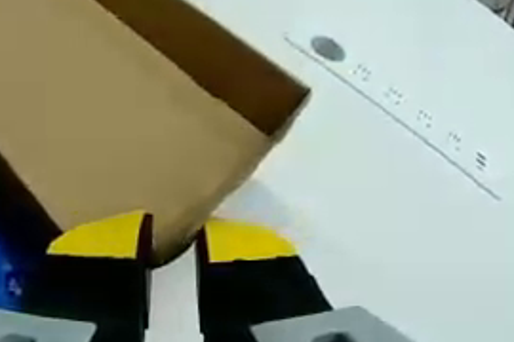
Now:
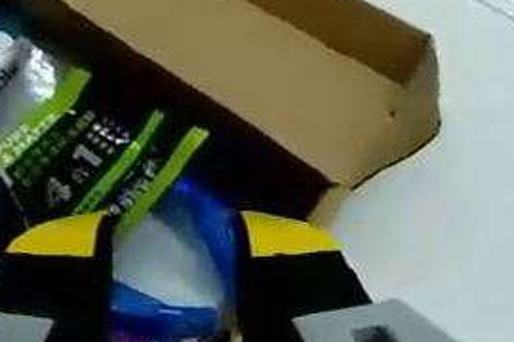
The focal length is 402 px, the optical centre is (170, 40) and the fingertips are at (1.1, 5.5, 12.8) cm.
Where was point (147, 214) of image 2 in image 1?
out of view
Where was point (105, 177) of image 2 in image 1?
out of view
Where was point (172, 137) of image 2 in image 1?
out of view
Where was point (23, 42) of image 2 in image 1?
out of view
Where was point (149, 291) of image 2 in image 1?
out of view
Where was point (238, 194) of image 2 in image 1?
[23, 240]
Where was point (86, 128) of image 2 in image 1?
out of view
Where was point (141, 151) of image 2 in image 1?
out of view
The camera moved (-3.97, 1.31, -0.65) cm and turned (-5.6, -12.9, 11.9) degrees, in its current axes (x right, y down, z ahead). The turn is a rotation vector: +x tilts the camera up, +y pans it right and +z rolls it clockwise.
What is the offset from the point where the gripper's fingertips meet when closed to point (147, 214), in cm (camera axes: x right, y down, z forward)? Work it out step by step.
Same point in image 1: out of view, so can't triangulate
Depth ≈ 16.9 cm
Right of the camera ≈ -1.0 cm
Down from the camera ≈ 7.8 cm
Offset = (right, down, depth) - fingertips = (-1.0, 7.8, 16.9) - (1.1, 5.5, 12.8) = (-2.1, 2.3, 4.1) cm
Would closing now pinch that exact spot? no
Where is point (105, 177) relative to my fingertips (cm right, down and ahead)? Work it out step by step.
Same point in image 1: out of view, so can't triangulate
Depth ≈ 16.7 cm
Right of the camera ≈ -2.8 cm
Down from the camera ≈ 6.0 cm
Offset = (right, down, depth) - fingertips = (-2.8, 6.0, 16.7) - (1.1, 5.5, 12.8) = (-3.9, 0.5, 3.9) cm
Would closing now pinch that exact spot? no
